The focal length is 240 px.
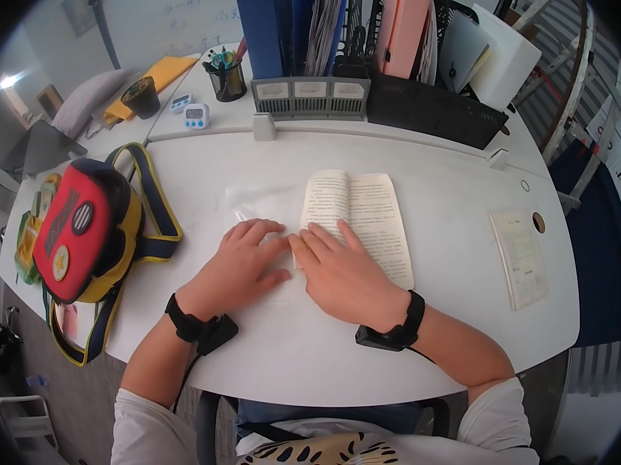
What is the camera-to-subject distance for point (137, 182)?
1.369ft

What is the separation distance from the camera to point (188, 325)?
0.249 metres

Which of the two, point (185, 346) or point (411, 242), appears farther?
point (411, 242)

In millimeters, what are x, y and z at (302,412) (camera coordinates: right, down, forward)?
(-18, 386, 403)

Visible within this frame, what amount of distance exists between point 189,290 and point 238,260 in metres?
0.077

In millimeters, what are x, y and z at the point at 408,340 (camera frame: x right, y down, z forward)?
(117, 129, 246)

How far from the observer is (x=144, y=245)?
360 millimetres

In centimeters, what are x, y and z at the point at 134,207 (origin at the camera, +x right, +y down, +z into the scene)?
(-32.8, -5.0, 35.4)

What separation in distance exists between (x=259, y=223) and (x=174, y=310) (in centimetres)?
16.9

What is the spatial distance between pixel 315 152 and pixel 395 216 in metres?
0.199

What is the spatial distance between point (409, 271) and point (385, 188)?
151 millimetres

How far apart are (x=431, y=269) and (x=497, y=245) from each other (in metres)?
0.184

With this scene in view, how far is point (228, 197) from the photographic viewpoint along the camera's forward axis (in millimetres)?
404

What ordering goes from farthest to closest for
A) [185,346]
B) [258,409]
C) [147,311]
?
[258,409] > [147,311] > [185,346]

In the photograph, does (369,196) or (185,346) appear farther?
(369,196)

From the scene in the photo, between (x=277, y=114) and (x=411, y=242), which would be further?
(x=277, y=114)

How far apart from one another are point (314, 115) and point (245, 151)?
0.165m

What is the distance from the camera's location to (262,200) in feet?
1.325

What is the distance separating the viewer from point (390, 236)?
370mm

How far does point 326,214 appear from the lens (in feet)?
1.222

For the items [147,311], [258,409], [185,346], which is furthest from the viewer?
[258,409]

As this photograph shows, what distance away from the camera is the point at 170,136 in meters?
0.465

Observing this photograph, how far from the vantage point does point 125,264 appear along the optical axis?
0.309 meters
